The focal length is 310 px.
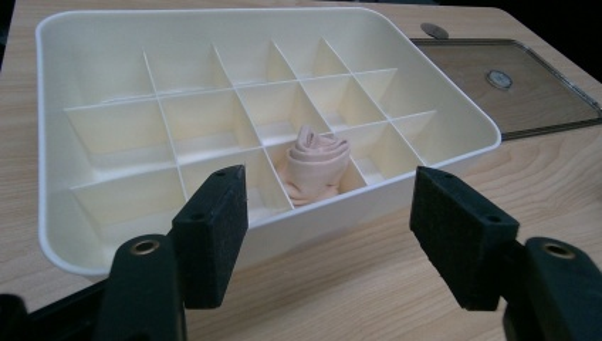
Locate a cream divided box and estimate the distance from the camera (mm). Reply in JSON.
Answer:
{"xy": [50, 91], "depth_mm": 181}

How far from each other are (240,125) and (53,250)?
0.514 ft

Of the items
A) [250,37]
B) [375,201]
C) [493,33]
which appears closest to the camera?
[375,201]

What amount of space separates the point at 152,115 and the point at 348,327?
8.03 inches

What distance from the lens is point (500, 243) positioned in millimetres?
68

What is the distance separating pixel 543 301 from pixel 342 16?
0.312 meters

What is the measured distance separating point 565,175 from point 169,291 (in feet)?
1.432

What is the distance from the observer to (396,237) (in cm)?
25.0

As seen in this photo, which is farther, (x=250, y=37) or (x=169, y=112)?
(x=250, y=37)

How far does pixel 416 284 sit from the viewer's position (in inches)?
9.04

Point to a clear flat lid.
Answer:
[511,85]

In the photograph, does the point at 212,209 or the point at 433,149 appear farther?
the point at 433,149

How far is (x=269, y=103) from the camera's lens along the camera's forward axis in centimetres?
27.1

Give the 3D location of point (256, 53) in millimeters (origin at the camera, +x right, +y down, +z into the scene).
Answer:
(-42, -114, 299)

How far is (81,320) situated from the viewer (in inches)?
2.44

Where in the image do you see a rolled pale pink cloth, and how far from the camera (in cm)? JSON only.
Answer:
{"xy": [317, 162], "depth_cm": 19.8}

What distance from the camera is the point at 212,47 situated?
0.274m

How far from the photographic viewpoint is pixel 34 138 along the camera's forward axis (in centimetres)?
23.6

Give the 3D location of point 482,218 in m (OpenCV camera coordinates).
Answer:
(0.042, 0.011, 0.070)

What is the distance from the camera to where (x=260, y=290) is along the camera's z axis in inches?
8.05
